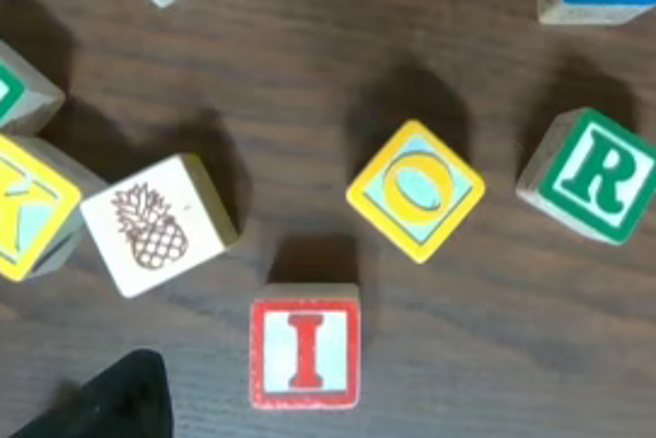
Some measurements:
[INFO] the yellow-faced cube at x=417, y=189 width estimate: 3 cm.
[INFO] camera depth of the yellow-faced cube at x=417, y=189: 22 cm.
